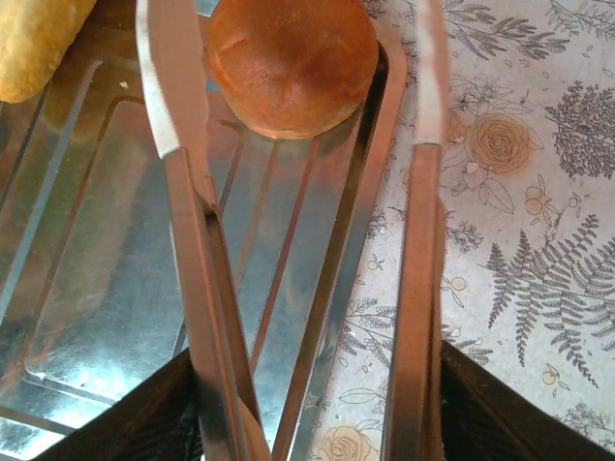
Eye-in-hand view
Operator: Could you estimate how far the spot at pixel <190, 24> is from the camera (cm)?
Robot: 12.0 centimetres
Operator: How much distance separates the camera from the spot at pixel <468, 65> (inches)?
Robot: 9.4 inches
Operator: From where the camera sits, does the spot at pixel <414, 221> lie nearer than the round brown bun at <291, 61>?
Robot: Yes
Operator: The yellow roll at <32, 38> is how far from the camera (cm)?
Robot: 19.5 centimetres
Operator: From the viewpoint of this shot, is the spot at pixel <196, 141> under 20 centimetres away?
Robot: Yes
